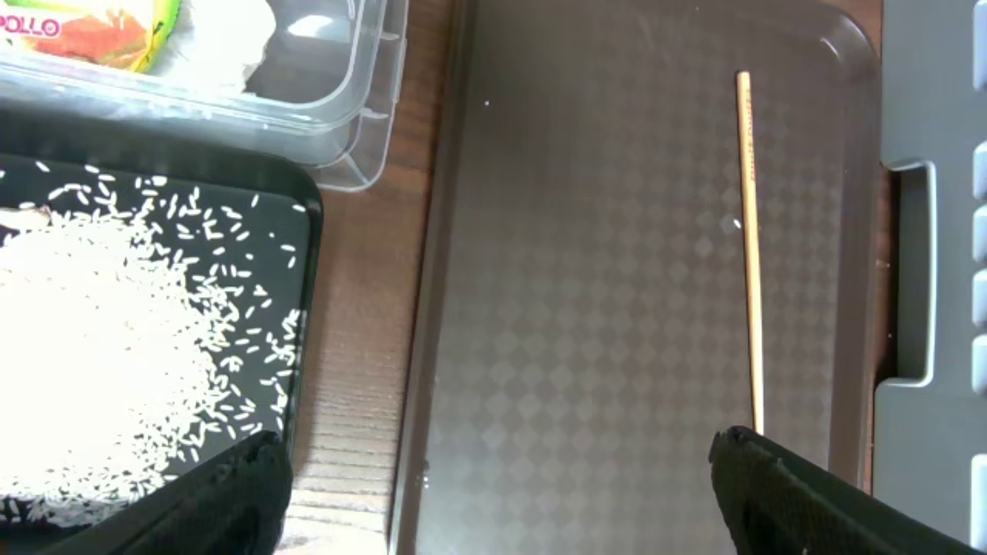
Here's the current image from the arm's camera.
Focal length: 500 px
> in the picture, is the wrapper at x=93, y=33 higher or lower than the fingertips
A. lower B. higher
B. higher
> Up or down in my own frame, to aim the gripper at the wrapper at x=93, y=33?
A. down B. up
B. up
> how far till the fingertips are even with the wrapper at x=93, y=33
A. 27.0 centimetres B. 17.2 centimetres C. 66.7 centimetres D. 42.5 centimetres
B. 17.2 centimetres
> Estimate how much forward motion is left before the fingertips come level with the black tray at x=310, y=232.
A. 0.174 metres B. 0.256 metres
A. 0.174 metres
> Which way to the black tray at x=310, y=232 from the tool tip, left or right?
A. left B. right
A. left
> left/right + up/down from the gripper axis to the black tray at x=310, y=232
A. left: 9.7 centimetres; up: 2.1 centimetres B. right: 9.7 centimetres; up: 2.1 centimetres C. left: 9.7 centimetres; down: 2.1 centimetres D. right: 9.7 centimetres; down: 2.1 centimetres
C. left: 9.7 centimetres; down: 2.1 centimetres
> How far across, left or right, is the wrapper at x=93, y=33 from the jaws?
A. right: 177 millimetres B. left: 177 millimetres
B. left: 177 millimetres
